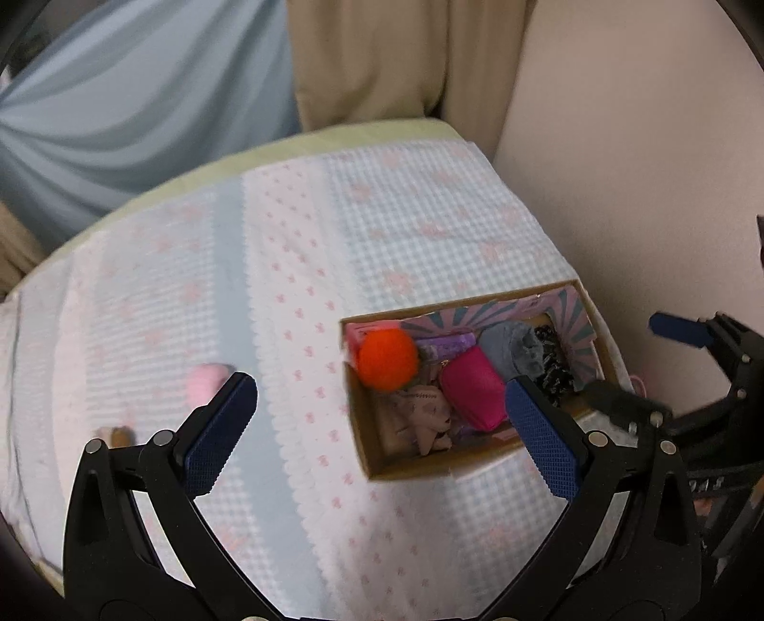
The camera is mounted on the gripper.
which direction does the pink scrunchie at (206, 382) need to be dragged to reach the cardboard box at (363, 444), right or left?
right
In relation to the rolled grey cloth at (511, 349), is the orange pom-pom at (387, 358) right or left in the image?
left
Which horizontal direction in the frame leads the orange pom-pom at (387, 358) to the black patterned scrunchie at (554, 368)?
right
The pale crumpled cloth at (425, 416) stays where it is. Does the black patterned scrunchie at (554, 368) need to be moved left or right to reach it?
left
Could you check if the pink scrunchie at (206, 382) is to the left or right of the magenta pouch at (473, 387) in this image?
left
